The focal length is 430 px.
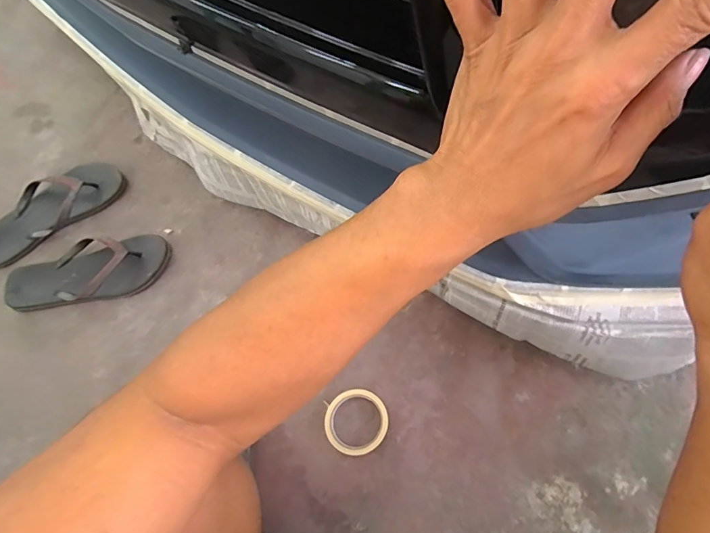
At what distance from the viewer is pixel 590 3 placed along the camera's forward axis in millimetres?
155

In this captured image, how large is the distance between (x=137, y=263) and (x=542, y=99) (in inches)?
29.57

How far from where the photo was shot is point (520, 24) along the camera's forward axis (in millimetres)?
176

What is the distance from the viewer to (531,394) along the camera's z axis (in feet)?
2.161

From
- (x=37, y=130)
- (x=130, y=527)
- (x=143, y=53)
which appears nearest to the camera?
(x=130, y=527)

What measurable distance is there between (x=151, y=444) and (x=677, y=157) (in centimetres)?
36.3

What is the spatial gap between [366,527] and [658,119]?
64.7 centimetres

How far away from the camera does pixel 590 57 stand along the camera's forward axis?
162 mm

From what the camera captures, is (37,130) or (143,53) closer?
(143,53)

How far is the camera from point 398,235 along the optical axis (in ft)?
0.725

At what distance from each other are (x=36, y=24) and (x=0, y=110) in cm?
22.3

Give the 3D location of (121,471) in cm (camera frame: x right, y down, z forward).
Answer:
(-11.3, 10.0, 21.8)

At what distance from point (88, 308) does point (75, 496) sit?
2.139ft

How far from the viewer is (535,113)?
17.8 cm

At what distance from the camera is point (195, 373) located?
0.787 feet

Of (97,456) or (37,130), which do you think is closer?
(97,456)

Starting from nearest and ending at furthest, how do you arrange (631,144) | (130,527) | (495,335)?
(631,144)
(130,527)
(495,335)

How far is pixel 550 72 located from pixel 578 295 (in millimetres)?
415

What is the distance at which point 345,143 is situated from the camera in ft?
1.549

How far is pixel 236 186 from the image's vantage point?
0.698 meters

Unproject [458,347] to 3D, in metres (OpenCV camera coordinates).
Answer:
(0.175, 0.135, 0.690)

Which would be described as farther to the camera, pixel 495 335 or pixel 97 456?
pixel 495 335

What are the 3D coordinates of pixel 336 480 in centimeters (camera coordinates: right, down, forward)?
(-2.6, 33.0, 65.6)
